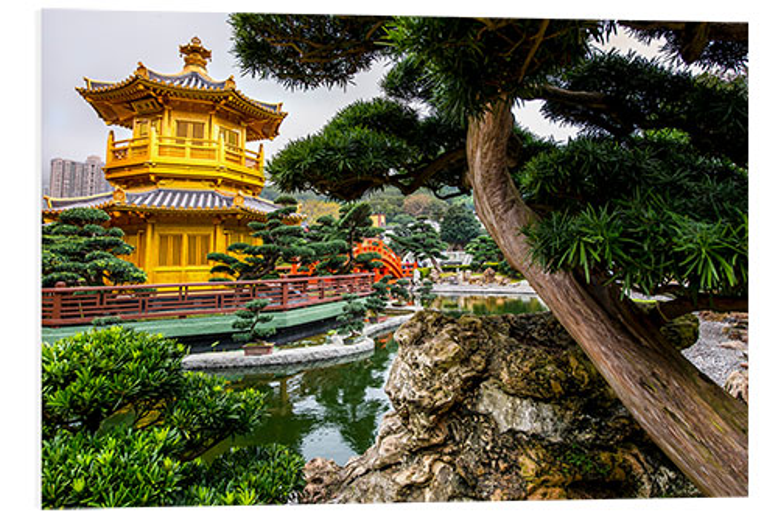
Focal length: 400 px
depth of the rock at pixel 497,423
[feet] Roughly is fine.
8 feet

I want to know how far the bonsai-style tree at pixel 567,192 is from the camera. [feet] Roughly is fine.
7 feet

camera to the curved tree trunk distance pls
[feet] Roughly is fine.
7 feet

